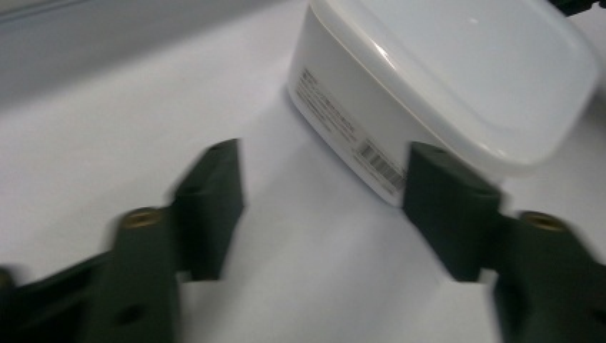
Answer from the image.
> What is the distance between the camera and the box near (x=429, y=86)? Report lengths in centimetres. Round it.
~11 centimetres
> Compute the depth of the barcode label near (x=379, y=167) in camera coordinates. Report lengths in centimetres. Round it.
~14 centimetres
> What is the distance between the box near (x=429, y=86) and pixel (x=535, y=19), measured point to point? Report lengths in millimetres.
~103 millimetres
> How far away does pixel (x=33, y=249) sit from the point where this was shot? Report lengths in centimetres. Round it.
~10 centimetres
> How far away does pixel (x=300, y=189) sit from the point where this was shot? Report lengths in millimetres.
~145 millimetres
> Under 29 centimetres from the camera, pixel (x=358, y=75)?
Yes
